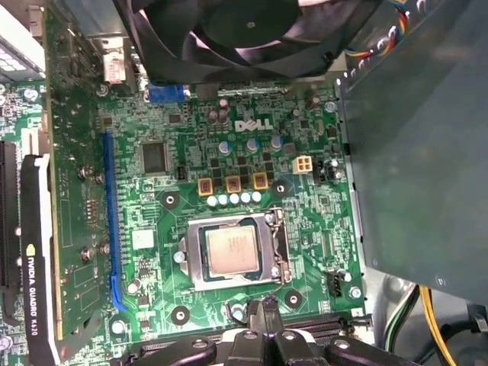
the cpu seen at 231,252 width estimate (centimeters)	3.2
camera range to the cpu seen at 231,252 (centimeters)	19.7
